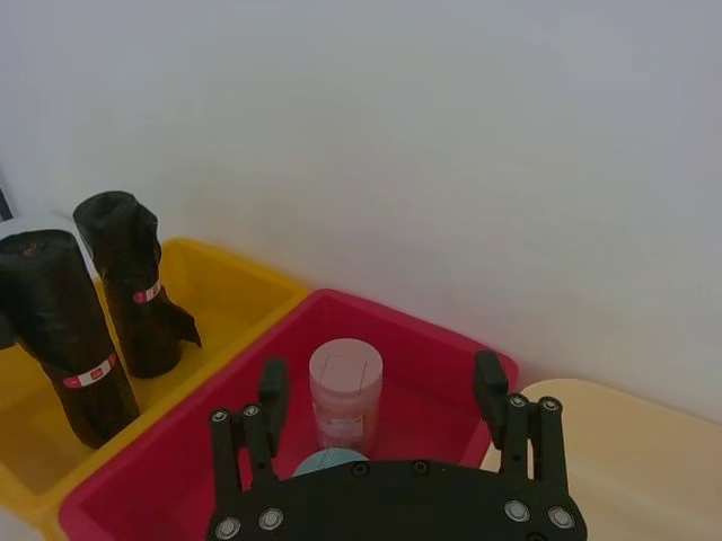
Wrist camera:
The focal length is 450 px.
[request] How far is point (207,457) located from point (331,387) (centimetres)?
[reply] 10.7 cm
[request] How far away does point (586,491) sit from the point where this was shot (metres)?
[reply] 0.305 m
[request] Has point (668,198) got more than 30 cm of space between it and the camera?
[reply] no
